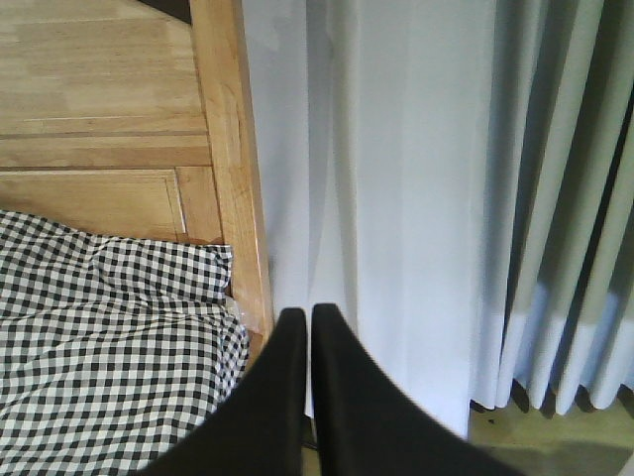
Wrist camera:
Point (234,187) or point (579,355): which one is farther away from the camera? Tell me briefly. Point (579,355).
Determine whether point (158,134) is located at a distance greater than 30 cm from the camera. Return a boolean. true
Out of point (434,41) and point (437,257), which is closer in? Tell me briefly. Point (434,41) is closest.
